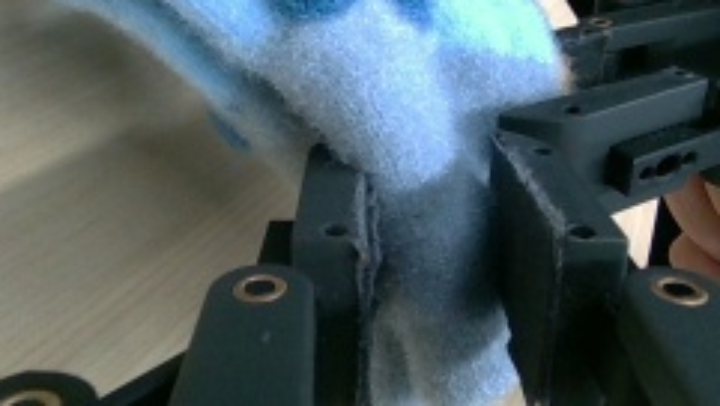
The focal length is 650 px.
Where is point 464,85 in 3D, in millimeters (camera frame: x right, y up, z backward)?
(17, 19, -103)

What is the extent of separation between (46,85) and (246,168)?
50 mm

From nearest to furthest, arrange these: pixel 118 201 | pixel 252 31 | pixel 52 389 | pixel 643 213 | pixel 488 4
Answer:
pixel 52 389
pixel 252 31
pixel 488 4
pixel 118 201
pixel 643 213

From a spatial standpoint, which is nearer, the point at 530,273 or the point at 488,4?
the point at 530,273

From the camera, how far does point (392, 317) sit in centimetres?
9.1

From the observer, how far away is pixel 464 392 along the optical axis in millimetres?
93

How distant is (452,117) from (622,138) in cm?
2.7

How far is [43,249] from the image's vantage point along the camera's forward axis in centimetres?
12.3

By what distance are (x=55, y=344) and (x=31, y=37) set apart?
0.209ft

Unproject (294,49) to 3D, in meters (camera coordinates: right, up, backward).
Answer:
(-0.009, 0.021, -0.086)

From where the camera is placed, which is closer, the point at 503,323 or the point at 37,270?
the point at 503,323

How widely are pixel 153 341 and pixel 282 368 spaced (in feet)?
0.27

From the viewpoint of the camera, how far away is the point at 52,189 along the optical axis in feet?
0.42

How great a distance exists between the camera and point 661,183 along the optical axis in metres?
0.10

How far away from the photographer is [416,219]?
0.09 meters

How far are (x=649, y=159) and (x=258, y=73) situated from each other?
5.9 cm

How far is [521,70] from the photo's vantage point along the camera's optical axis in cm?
10.7

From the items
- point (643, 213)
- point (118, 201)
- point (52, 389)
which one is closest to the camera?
point (52, 389)

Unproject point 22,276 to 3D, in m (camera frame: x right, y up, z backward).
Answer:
(-0.060, -0.013, -0.119)

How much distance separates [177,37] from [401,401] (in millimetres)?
60

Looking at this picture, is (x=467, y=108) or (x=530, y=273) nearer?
(x=530, y=273)

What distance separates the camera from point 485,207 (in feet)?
0.31

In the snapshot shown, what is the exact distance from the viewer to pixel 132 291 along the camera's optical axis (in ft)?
0.43
